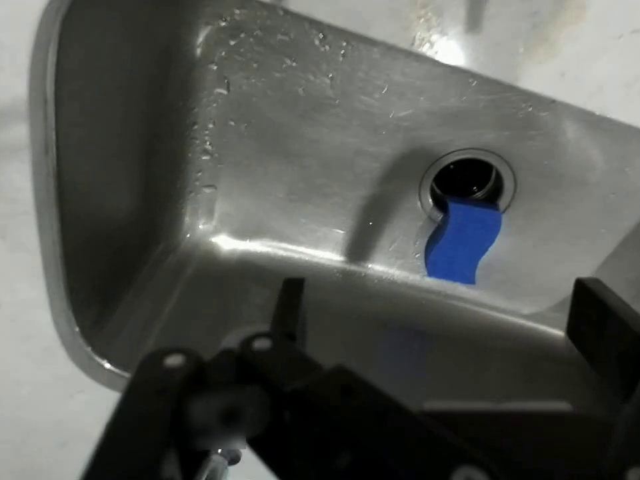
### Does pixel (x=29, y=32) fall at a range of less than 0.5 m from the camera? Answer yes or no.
yes

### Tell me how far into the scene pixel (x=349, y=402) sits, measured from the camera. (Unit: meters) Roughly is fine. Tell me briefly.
Somewhere near 0.09 m.

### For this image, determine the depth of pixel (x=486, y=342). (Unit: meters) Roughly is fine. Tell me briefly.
Its depth is about 0.67 m.

